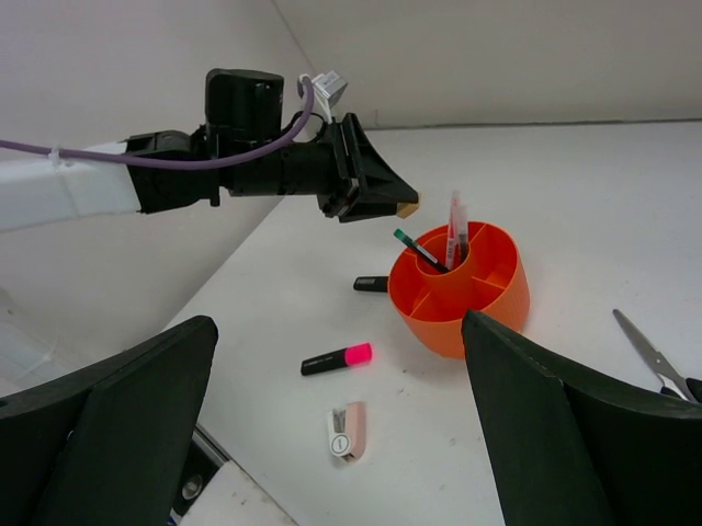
the orange organiser at 432,301 vs the pink-capped marker at 352,356 gripper proximity:
The orange organiser.
